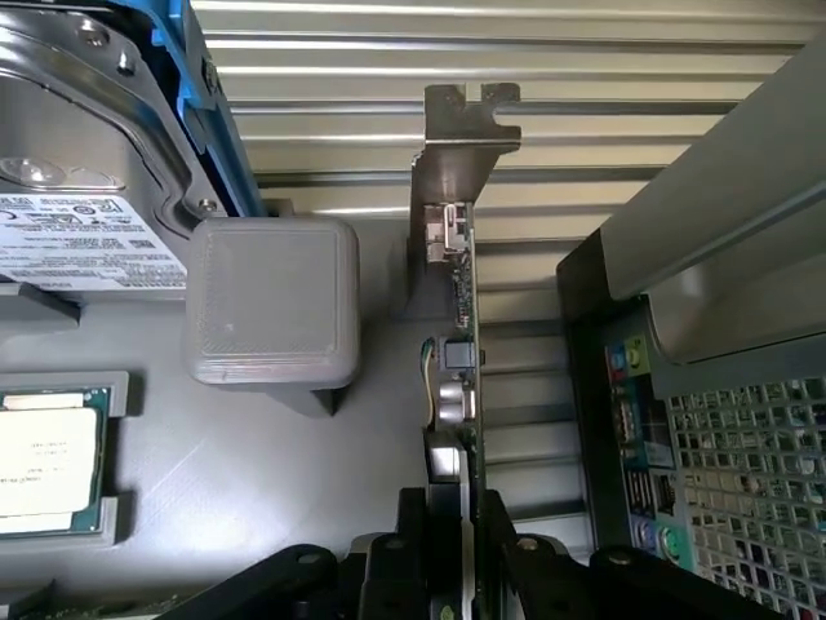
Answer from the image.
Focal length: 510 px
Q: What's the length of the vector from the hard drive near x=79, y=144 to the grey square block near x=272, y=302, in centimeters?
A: 6.0
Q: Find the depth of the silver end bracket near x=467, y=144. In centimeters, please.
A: 11.3
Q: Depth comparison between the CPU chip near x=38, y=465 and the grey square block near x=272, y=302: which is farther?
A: CPU chip
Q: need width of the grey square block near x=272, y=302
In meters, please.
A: 0.028
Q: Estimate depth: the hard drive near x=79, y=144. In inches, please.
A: 4.0
